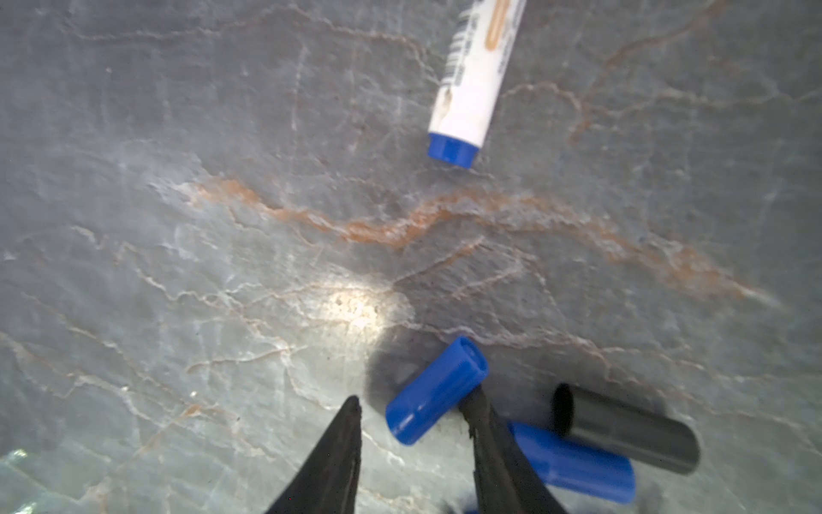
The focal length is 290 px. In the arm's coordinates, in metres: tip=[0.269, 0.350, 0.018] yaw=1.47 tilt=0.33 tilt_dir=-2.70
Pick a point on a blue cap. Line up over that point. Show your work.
Blue cap: at (437, 391)
Where the gripper would land: (413, 412)
Offset right in the image ≈ 0.008 m
Offset up in the image ≈ 0.010 m
Image right, in the arm's axes = (cos(yaw), sin(yaw)) = (cos(1.47), sin(1.47)) = (0.101, 0.995)
Image up, in the arm's axes = (-sin(yaw), cos(yaw)) = (-0.995, 0.101)
Move = offset right * image right + offset up * image up = 0.008 * (0.101, 0.995) + 0.010 * (-0.995, 0.101) = (-0.009, 0.009) m
Target = tip + move = (0.269, 0.350) + (-0.009, 0.009) = (0.260, 0.359) m
Length of the move = sqrt((-0.009)^2 + 0.009^2) = 0.013 m
Lined up to begin with (within 0.02 m)? 0.013 < 0.02, so yes
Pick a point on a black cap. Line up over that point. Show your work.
Black cap: at (623, 427)
Where the gripper would land: (413, 412)
Offset right in the image ≈ 0.058 m
Offset up in the image ≈ 0.008 m (as if seen from straight overhead; perspective puts the point's pixel below the landing spot)
Image right, in the arm's axes = (cos(yaw), sin(yaw)) = (cos(1.47), sin(1.47)) = (0.101, 0.995)
Image up, in the arm's axes = (-sin(yaw), cos(yaw)) = (-0.995, 0.101)
Move = offset right * image right + offset up * image up = 0.058 * (0.101, 0.995) + 0.008 * (-0.995, 0.101) = (-0.002, 0.059) m
Target = tip + move = (0.269, 0.350) + (-0.002, 0.059) = (0.267, 0.409) m
Length of the move = sqrt((-0.002)^2 + 0.059^2) = 0.059 m
Lined up to begin with (within 0.02 m)? 0.059 >= 0.02, so no
